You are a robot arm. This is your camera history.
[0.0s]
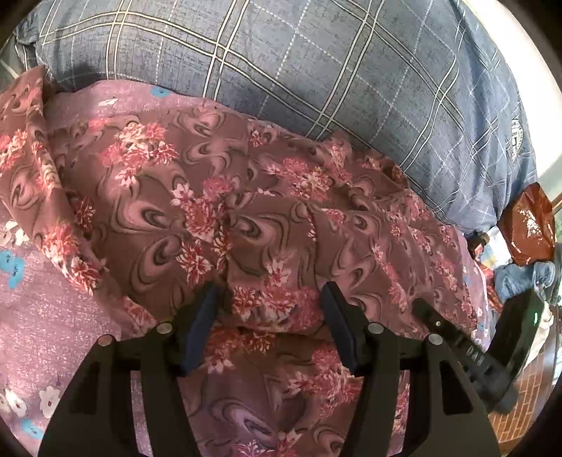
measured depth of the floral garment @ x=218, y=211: 13 cm.
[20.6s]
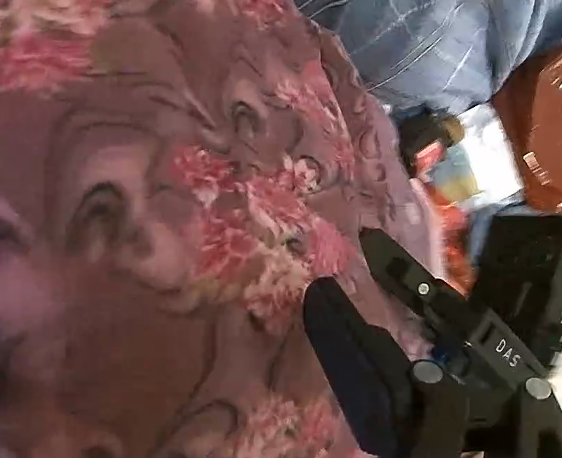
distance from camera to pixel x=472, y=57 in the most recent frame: 39 cm.
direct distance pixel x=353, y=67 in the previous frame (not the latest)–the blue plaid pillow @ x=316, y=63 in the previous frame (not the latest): 4 cm.
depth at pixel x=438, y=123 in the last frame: 45 cm.
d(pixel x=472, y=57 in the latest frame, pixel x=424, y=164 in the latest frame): 13 cm.
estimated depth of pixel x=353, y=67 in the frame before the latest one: 18 cm.
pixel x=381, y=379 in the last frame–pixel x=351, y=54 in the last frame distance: 30 cm.
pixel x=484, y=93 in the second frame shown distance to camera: 47 cm.
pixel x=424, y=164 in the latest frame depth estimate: 46 cm.
